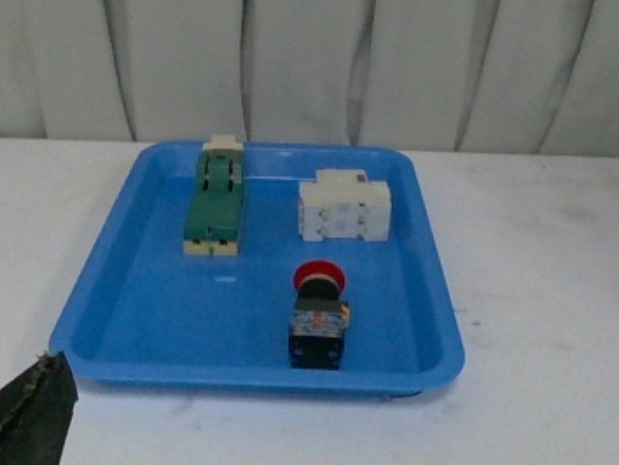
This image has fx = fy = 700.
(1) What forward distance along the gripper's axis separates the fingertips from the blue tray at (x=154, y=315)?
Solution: The blue tray at (x=154, y=315) is 33.3 cm ahead.
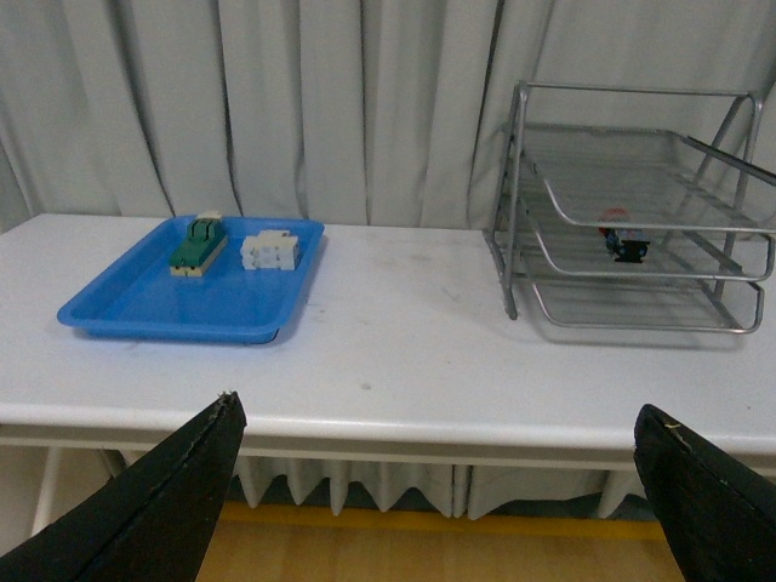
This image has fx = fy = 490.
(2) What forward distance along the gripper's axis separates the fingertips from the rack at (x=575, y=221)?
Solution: The rack at (x=575, y=221) is 36.9 cm ahead.
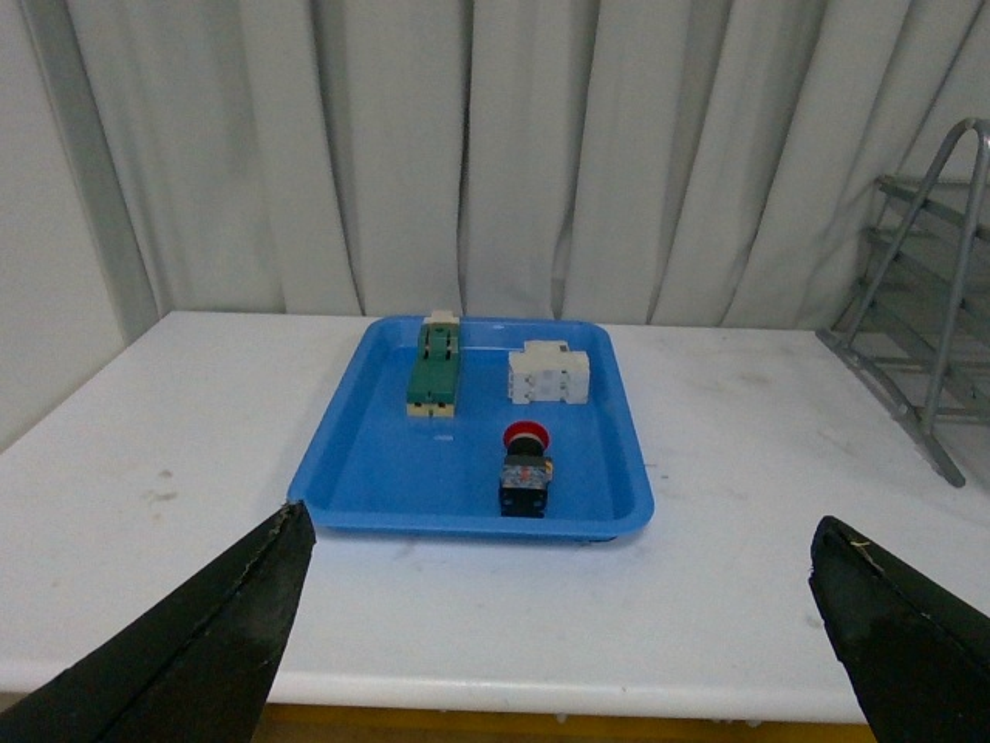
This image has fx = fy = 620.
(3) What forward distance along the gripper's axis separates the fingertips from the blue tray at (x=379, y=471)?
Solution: The blue tray at (x=379, y=471) is 33.1 cm ahead.
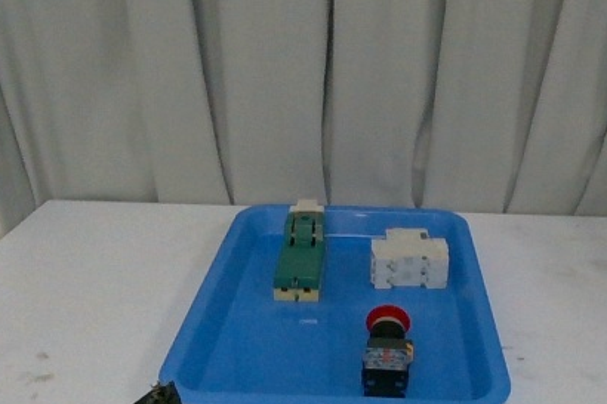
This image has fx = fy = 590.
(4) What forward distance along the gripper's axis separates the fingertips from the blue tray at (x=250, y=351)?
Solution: The blue tray at (x=250, y=351) is 33.3 cm ahead.
